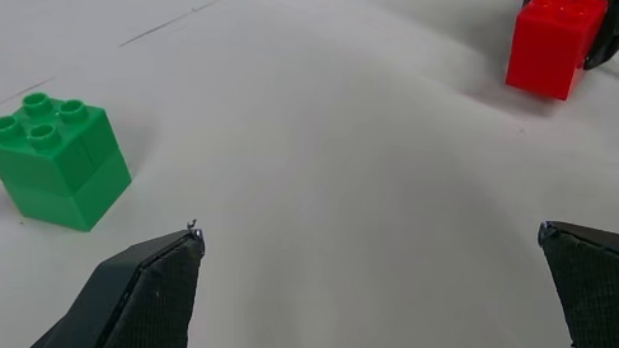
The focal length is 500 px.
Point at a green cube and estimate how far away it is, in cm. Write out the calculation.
Position in the image: (56, 161)
Opposite edges: (23, 97), (97, 220)
Size in pixels = √((97 − 23)² + (220 − 97)²) = 144 px
True size ≈ 5.7 cm
Distance from the camera = focal length × true size ÷ size in pixels = 500 × 5.7 ÷ 144 = 19.8 cm
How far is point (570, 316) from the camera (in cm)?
9.2
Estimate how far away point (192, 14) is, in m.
0.359
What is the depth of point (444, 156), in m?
0.244
